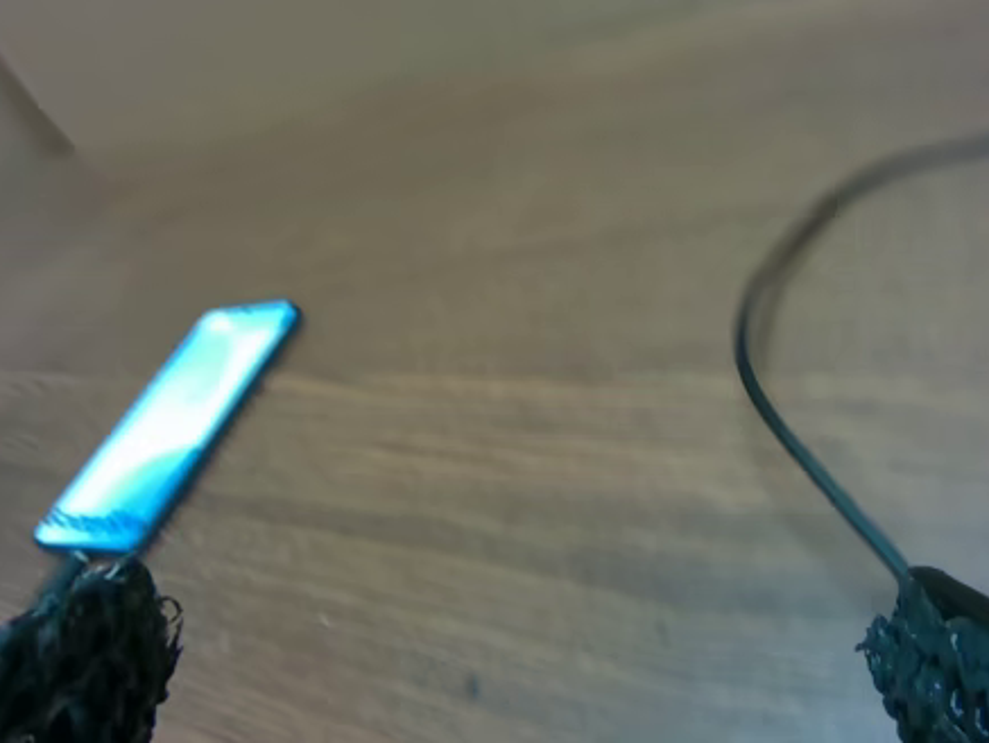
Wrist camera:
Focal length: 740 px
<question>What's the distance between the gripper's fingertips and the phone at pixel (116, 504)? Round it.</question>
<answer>approx. 32 cm</answer>
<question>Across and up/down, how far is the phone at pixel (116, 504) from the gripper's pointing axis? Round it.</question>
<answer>20 cm left, then 15 cm down</answer>
